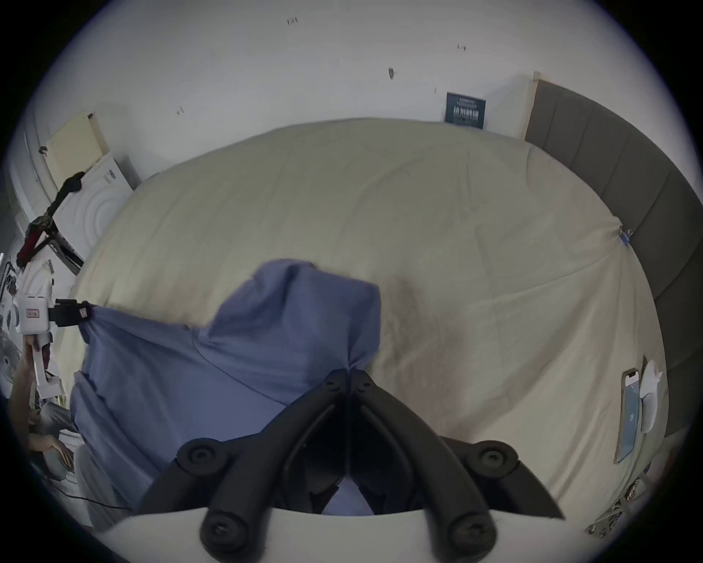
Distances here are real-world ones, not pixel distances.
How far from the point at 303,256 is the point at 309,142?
419 mm

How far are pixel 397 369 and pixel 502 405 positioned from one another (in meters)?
0.108

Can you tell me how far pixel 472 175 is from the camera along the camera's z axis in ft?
1.028

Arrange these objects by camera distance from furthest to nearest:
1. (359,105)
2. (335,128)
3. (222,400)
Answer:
(359,105) → (335,128) → (222,400)

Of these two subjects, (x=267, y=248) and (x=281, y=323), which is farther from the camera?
(x=267, y=248)

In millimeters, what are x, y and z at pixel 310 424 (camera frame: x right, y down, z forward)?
(-15, 51, 62)

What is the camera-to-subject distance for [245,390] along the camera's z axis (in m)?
0.157

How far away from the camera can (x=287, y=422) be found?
61mm

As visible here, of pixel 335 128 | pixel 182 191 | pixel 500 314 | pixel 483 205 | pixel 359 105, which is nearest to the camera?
pixel 500 314

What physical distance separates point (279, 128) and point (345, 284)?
0.815m

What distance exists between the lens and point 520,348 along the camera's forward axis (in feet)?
0.512

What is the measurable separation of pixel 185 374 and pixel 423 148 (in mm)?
574

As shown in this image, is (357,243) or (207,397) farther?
(357,243)

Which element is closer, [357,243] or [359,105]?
[357,243]

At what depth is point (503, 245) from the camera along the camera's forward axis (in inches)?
8.71

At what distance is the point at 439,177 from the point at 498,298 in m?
0.232

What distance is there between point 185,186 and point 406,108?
842 millimetres

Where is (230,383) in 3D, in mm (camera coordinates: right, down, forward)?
(-114, 96, 160)

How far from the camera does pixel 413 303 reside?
197 mm

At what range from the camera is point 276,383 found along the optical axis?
157mm

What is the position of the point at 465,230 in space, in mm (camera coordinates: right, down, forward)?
(147, -67, 240)

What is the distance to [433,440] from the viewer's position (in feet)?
0.164

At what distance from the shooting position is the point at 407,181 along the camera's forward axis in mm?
308
